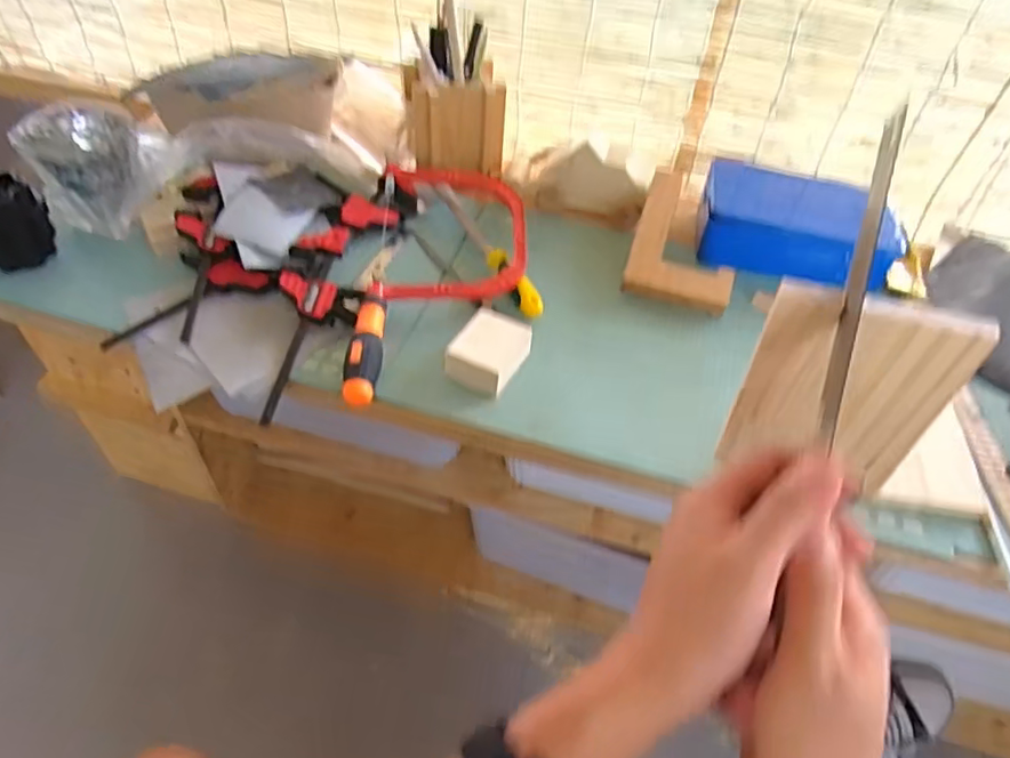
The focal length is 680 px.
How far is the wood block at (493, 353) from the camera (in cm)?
57.1
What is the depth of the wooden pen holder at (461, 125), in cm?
74.8
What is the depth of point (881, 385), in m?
0.37
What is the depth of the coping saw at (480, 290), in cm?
63.7
